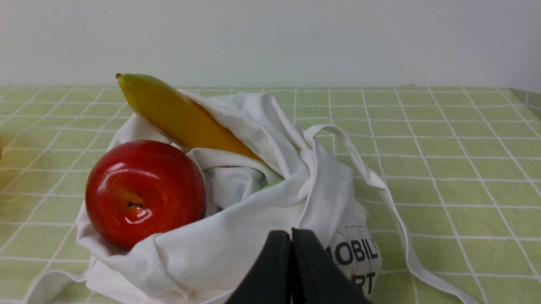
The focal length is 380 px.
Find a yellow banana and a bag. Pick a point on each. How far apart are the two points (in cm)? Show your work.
Yellow banana: at (181, 116), depth ≈ 28.3 cm
Bag: at (237, 241), depth ≈ 23.0 cm
Gap across the image ≈ 9.3 cm
Depth gap = 28.3 − 23.0 = 5.3 cm
Straight-line distance = √(gap across the image² + depth gap²) = √(9.3² + 5.3²) = 10.7 cm
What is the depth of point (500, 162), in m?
0.411
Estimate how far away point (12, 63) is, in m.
0.542
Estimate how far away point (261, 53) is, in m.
0.518
